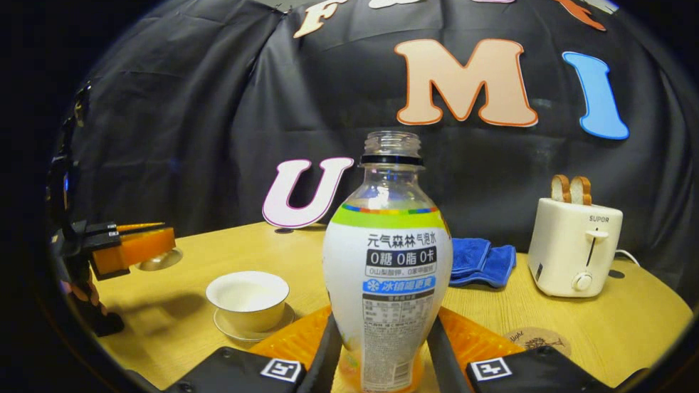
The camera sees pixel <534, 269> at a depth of 0.311 metres.
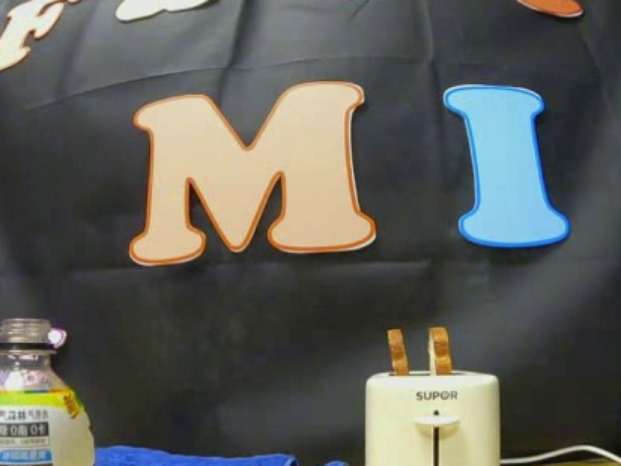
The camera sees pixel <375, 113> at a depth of 0.832 metres.
